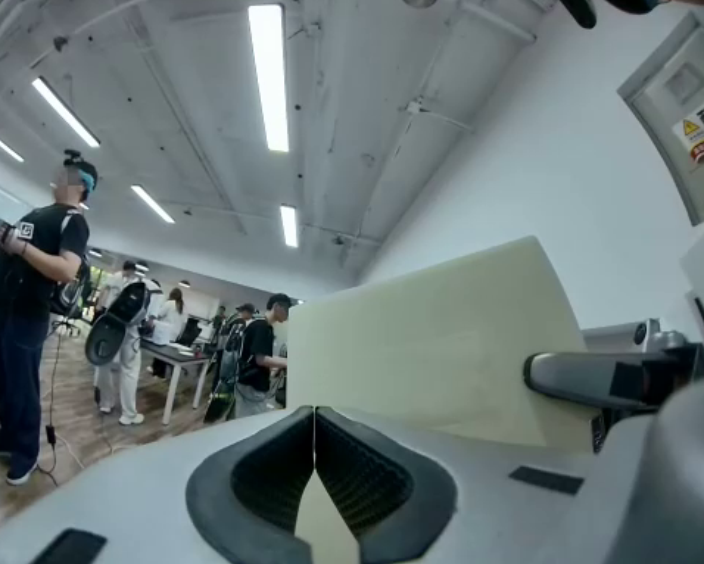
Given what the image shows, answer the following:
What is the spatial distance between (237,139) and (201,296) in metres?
3.61

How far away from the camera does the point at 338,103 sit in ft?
5.71

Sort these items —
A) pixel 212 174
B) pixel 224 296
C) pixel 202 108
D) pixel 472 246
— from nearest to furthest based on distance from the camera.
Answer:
pixel 472 246, pixel 202 108, pixel 212 174, pixel 224 296

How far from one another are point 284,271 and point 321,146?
291.0 centimetres

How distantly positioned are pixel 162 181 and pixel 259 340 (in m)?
4.12

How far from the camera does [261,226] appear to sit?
4139mm

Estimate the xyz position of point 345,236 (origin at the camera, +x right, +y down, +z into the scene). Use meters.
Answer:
(-0.096, -0.725, 3.500)

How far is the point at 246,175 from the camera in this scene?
2896mm

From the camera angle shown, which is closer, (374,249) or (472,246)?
(472,246)

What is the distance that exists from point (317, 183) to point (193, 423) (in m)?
3.25

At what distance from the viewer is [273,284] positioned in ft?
14.64

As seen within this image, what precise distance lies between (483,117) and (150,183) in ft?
17.37

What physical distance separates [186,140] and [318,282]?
3.50 meters

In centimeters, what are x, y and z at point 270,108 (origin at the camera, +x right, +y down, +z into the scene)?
(-55.3, -131.2, 135.3)

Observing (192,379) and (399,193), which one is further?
(192,379)

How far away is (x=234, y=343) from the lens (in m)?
1.50

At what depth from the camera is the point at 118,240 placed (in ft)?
11.89

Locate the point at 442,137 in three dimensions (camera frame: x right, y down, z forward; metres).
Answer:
(0.829, -1.264, 1.769)

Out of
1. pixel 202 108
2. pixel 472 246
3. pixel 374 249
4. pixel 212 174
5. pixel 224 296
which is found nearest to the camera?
pixel 472 246

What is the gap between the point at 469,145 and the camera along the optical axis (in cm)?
152.7

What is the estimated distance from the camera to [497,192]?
1.17 metres

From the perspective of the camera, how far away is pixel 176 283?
164.59 inches
